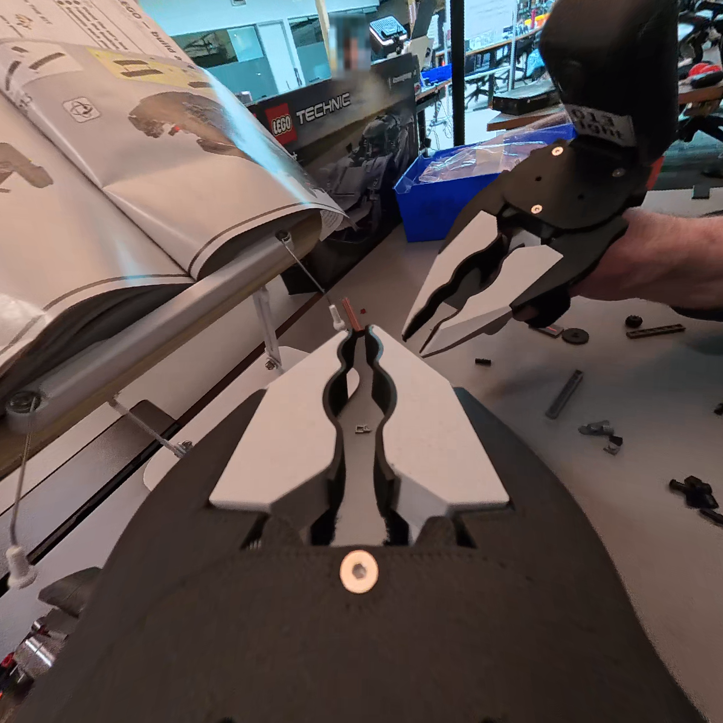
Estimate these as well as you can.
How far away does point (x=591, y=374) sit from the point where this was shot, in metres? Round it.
about 0.29 metres

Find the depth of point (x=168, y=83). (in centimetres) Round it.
about 25 centimetres

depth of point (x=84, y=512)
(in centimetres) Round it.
about 32 centimetres

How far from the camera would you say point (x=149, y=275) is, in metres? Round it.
about 0.18 metres

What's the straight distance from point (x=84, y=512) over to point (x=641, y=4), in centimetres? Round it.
about 53 centimetres

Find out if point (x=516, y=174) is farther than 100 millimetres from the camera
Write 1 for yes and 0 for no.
1

